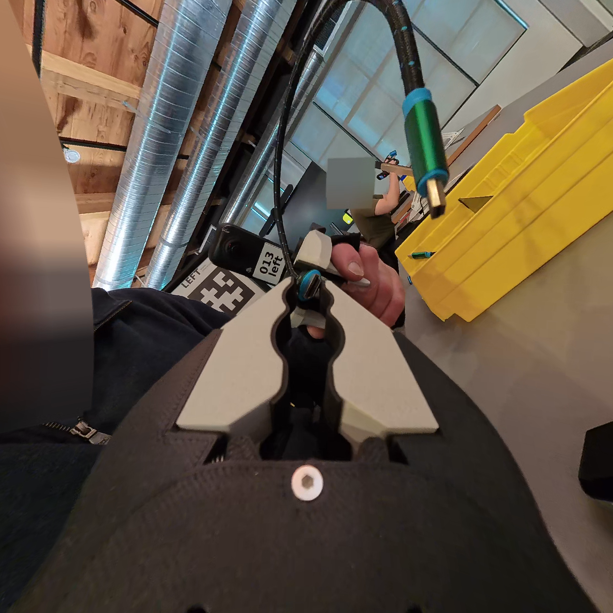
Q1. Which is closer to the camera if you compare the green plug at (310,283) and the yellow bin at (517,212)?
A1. The green plug

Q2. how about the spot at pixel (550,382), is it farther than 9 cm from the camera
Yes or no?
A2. Yes

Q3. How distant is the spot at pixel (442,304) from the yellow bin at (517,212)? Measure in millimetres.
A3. 123 mm

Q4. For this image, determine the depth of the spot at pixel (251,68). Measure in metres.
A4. 2.710 m

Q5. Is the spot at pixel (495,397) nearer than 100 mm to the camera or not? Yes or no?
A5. No

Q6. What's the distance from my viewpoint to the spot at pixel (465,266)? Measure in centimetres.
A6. 30.6 cm

